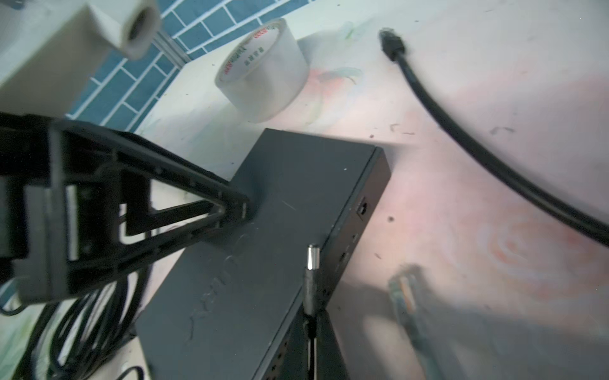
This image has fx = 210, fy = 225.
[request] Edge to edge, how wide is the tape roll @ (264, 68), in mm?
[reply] 85 millimetres.
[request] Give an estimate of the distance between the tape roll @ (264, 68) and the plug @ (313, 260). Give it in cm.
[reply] 17.6 centimetres.
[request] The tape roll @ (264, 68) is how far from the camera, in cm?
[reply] 19.4 centimetres.
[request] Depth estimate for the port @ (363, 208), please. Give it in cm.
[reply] 11.4 centimetres.
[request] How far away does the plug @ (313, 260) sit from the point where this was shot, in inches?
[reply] 3.4 inches.
